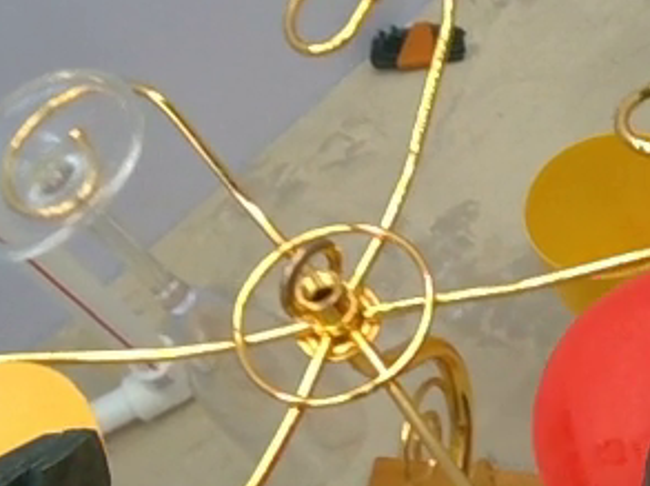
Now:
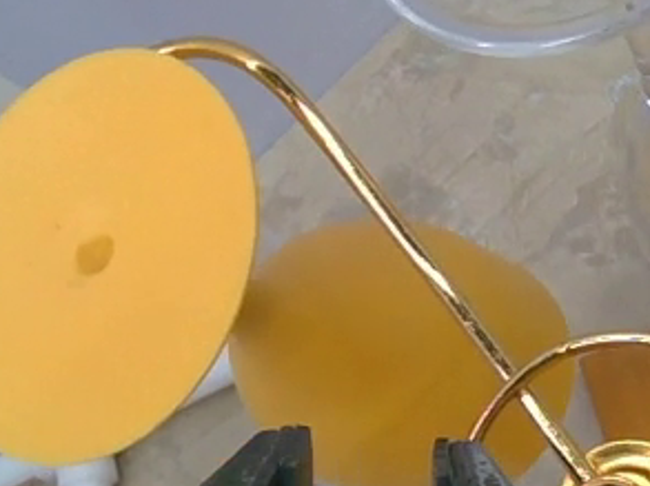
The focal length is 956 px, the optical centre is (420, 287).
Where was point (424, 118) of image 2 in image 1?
[245, 246]
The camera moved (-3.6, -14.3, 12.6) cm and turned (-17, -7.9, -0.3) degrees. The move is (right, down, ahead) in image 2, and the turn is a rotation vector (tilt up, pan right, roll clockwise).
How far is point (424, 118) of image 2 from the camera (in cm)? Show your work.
Match in image 1: (245, 246)
Lens distortion: small
Corrected for the turn = (245, 246) rotated by (17, 7.9, 0.3) degrees = (374, -49)
Parallax in y = -49 - 118 = -167 px
Pixels from centre = -49 - 287 = -336 px
Depth = (focal length * move down - pixels from centre * move ahead) / parallax = (956 * (-14.3) - (-336) * 12.6) / (-167) = (-13670.8 - (-4233.6)) / (-167) = -9437.2 / (-167) = 56.5 cm
